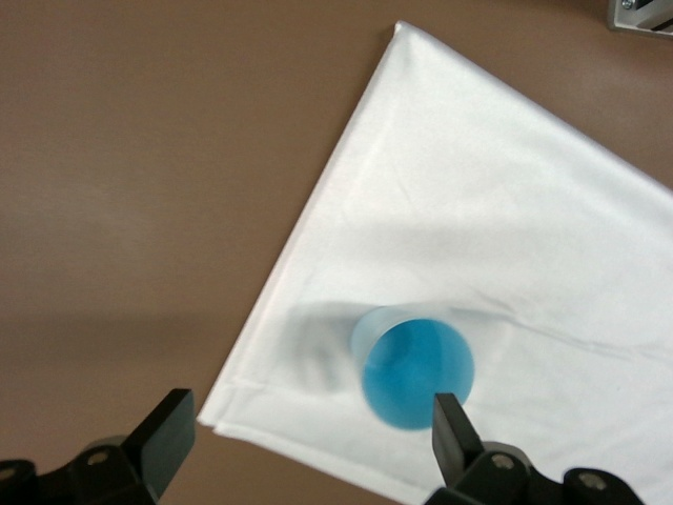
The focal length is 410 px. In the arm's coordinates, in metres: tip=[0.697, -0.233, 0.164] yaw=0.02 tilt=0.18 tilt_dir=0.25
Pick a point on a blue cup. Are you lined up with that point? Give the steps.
Blue cup: at (412, 358)
Where the gripper would land: (291, 326)
Offset right in the image ≈ 0.099 m
Offset up in the image ≈ -0.032 m
Image right, in the arm's axes = (cos(yaw), sin(yaw)) = (cos(0.02), sin(0.02)) = (1.000, 0.020)
Image up, in the arm's axes = (-sin(yaw), cos(yaw)) = (-0.020, 1.000)
Move = offset right · image right + offset up · image up = 0.099 · (1.000, 0.020) + (-0.032) · (-0.020, 1.000) = (0.100, -0.030) m
New position = tip + move = (0.697, -0.233) + (0.100, -0.030) = (0.797, -0.263) m
Distance to move = √(0.100² + (-0.030)²) = 0.104 m
Lined up (within 0.02 m)? 0.104 ≥ 0.02, so no
